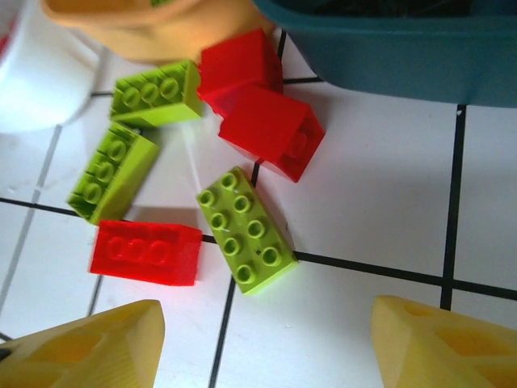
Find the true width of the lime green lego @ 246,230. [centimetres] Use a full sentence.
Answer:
The physical width of the lime green lego @ 246,230 comes out to 3.2 cm.
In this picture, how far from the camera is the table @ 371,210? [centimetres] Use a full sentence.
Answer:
The depth of the table @ 371,210 is 15.2 cm.
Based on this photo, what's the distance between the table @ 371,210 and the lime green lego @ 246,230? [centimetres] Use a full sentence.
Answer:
The real-world distance between the table @ 371,210 and the lime green lego @ 246,230 is approximately 6.2 cm.
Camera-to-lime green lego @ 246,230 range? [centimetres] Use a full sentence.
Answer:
Seen from the camera, the lime green lego @ 246,230 lies at a depth of 16.1 cm.
